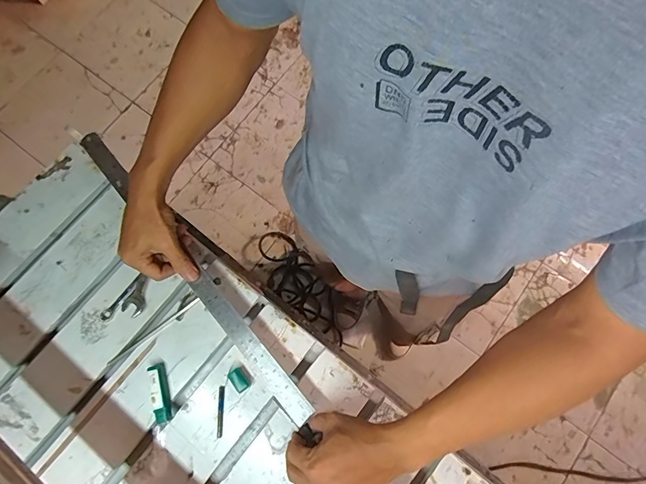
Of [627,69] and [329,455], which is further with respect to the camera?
[329,455]

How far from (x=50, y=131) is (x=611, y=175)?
1.759 meters

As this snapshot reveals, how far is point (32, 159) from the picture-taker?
57.75 inches

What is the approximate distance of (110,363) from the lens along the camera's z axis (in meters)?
0.558

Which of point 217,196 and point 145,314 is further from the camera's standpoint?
point 217,196

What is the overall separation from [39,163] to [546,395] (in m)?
1.748

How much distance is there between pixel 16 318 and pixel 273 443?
1.338ft

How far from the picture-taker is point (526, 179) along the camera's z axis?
238 millimetres

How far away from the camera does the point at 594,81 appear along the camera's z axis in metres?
0.179

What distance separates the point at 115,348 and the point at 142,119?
1.233 metres

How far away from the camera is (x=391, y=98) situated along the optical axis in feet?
0.839

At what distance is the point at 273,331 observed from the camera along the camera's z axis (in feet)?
1.845

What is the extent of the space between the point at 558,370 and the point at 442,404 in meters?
0.113

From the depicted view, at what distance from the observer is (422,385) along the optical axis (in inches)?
50.15

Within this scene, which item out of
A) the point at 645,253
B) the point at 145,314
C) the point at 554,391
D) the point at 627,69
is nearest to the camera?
the point at 627,69

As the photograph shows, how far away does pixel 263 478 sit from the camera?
51.8 cm

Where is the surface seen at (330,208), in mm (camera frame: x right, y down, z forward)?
(8, -40, 464)

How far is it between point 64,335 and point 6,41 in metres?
1.702

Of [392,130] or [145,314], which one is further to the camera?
[145,314]

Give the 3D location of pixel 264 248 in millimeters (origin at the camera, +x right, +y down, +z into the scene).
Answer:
(-205, 24, 1402)

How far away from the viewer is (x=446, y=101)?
9.54 inches

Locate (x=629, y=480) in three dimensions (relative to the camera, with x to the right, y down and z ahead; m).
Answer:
(0.922, 0.719, 1.190)

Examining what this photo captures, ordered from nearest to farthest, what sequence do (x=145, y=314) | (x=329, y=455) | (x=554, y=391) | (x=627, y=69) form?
(x=627, y=69) < (x=554, y=391) < (x=329, y=455) < (x=145, y=314)
